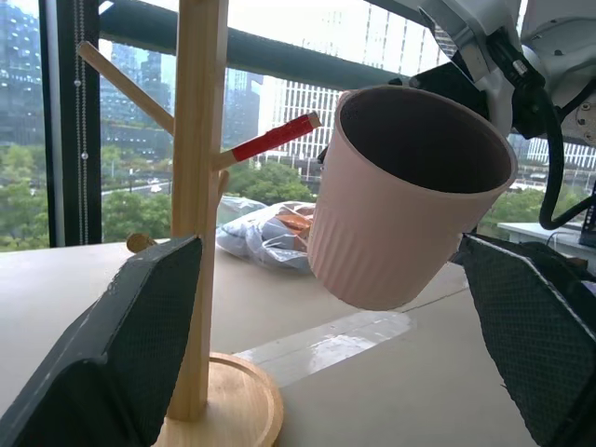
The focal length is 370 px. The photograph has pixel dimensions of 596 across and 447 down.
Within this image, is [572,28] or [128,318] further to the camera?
[572,28]

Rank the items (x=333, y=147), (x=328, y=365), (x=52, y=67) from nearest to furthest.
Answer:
(x=333, y=147) < (x=328, y=365) < (x=52, y=67)

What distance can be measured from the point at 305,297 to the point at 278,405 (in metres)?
0.224

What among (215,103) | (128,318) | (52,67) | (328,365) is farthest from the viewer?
(52,67)

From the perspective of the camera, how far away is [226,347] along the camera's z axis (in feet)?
1.136

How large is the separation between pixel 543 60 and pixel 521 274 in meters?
0.224

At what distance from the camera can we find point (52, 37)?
806 mm

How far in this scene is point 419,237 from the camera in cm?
15.4

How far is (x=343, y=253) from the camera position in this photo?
18.0 cm

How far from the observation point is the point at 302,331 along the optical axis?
1.294ft

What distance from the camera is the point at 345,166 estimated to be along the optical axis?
0.506 feet

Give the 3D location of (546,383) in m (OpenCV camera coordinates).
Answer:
(0.045, 0.028, 0.065)

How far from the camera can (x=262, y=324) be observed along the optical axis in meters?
0.401

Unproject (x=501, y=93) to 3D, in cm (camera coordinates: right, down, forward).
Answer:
(11.8, -7.8, 21.1)

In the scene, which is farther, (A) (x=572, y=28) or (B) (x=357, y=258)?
(A) (x=572, y=28)

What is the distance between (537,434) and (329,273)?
0.134m

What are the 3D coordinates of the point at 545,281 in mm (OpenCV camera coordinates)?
(46, 10, 68)

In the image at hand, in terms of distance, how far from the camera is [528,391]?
7.0cm

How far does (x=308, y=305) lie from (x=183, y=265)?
38.4 cm

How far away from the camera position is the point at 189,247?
0.092 meters

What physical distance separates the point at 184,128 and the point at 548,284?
0.614ft

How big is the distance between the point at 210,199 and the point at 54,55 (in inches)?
34.17
